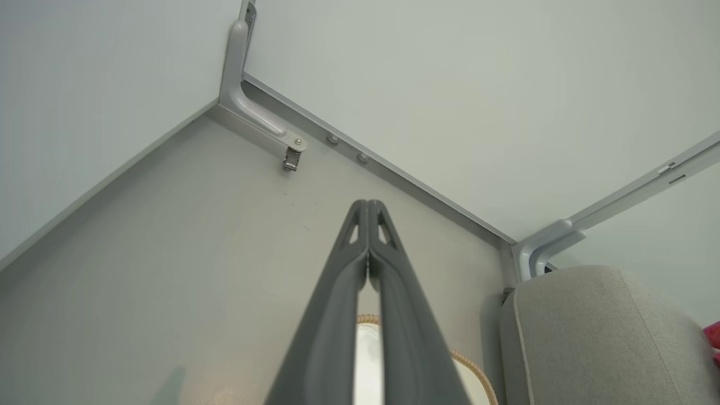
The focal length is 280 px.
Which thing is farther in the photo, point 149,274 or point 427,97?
point 427,97

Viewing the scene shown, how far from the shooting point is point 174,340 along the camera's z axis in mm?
346

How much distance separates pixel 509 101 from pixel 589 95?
0.160 m

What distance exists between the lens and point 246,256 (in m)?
0.453

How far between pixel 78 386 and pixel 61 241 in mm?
179

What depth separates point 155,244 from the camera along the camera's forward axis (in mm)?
392

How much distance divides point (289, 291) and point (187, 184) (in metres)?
0.250

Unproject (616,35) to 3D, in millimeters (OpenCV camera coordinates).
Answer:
(480, -299, 491)

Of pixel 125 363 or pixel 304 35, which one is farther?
pixel 304 35

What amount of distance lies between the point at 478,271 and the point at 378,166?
1.338 ft

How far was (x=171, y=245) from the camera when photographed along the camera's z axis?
0.402m

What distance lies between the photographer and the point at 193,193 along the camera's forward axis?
0.455 metres

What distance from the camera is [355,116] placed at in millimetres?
683

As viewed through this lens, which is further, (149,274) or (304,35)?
(304,35)

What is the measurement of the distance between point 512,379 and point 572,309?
189mm

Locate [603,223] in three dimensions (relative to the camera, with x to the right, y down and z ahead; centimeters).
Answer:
(67.3, 8.5, 74.2)

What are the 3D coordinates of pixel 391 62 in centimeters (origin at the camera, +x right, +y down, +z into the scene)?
(6.4, -28.2, 58.9)

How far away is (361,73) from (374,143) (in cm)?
18.0

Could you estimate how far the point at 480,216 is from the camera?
81.3cm

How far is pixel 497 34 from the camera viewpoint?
20.60 inches

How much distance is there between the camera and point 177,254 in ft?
1.312
